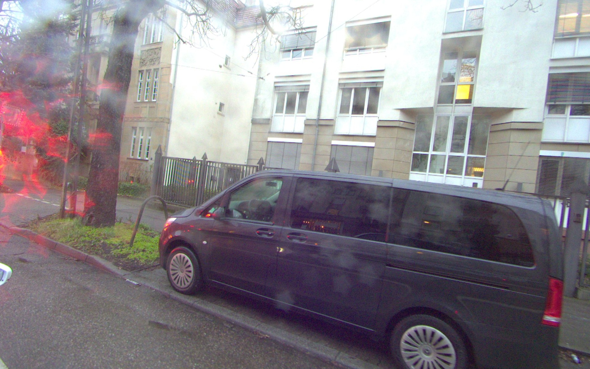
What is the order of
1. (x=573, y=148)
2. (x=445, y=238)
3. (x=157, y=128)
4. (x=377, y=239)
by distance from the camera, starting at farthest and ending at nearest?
(x=157, y=128)
(x=573, y=148)
(x=377, y=239)
(x=445, y=238)

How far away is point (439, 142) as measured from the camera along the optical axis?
13433 millimetres

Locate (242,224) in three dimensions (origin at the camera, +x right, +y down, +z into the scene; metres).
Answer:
(-0.67, 0.38, 3.83)

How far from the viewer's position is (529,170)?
1130 cm

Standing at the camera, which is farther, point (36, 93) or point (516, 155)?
point (36, 93)

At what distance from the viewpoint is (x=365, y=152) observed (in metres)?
14.2

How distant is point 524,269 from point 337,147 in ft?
41.6

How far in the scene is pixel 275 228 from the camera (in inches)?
139

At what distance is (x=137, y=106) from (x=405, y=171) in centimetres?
1921

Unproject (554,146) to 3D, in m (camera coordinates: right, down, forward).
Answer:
(9.37, -1.61, 11.02)

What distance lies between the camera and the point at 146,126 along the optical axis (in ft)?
70.5

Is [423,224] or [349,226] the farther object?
[349,226]

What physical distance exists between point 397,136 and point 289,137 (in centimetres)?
548

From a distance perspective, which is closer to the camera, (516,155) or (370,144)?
(516,155)

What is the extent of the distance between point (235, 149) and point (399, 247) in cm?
2347

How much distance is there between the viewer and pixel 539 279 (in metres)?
2.44

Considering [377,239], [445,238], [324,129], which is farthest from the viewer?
[324,129]

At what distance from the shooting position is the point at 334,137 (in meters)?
14.9

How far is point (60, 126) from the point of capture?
598 inches

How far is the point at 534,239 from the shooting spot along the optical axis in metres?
2.50

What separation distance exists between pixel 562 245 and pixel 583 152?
1156cm

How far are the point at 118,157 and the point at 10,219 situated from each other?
334 cm

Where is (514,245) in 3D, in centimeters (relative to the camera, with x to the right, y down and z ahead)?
(186, 43, 258)
